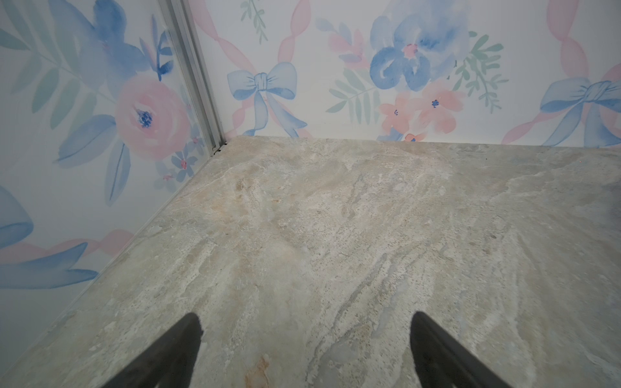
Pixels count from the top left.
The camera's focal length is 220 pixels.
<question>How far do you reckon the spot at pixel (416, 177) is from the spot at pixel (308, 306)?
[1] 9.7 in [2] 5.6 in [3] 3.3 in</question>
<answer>[1] 9.7 in</answer>
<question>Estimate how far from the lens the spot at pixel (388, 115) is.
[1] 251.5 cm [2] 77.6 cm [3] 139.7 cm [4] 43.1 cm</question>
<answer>[4] 43.1 cm</answer>
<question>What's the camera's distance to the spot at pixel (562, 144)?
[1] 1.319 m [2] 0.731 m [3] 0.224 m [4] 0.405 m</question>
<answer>[4] 0.405 m</answer>
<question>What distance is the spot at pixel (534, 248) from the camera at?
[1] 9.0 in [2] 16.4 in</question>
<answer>[1] 9.0 in</answer>
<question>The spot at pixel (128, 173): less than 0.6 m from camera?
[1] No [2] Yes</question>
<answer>[2] Yes</answer>
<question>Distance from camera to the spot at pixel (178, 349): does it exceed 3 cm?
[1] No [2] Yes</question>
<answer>[2] Yes</answer>
